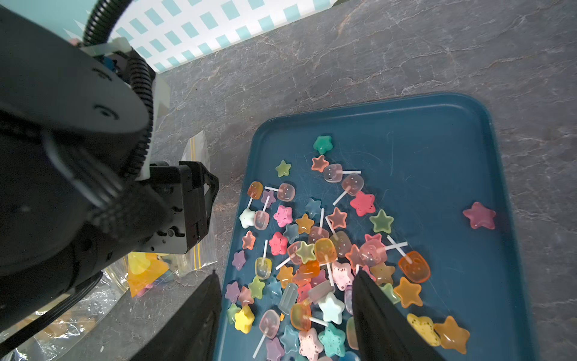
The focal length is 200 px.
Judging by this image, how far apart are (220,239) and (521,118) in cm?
36.4

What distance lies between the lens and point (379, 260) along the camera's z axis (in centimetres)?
19.6

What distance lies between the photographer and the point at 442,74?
0.783 ft

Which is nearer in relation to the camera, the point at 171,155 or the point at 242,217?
the point at 242,217

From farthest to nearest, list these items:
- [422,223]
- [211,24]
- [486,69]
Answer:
[211,24] → [486,69] → [422,223]

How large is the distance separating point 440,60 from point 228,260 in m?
0.35

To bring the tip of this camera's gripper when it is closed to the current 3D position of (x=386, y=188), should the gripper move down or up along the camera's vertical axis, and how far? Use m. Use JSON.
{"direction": "up", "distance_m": 0.037}

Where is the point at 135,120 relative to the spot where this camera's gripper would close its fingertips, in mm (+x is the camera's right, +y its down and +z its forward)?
(-60, -71, -14)

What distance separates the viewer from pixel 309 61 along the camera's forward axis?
13.27 inches

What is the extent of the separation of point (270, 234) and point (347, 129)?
0.530 ft

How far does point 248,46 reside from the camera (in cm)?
42.2

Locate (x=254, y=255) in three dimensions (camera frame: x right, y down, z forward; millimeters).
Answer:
(-38, 97, 259)

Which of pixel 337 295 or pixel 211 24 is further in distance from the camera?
pixel 211 24

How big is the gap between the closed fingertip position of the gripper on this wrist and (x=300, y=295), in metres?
0.14

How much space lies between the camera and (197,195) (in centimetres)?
17.9

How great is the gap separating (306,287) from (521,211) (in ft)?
0.66

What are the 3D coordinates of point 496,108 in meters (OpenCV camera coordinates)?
(0.216, -0.062, 0.204)

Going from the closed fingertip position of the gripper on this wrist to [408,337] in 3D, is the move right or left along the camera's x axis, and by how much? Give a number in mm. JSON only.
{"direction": "right", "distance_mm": 37}

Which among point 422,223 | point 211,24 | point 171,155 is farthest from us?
point 211,24

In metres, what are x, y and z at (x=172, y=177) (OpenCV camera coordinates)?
(-0.086, 0.002, 0.157)

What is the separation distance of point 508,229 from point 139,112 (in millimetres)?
267

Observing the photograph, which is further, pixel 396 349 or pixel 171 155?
pixel 171 155

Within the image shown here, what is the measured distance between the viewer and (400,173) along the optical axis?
0.716 feet

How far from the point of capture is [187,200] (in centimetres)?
16.4

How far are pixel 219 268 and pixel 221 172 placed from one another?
0.14 m

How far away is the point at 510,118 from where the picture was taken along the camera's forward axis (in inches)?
7.75

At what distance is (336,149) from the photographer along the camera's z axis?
0.852 feet
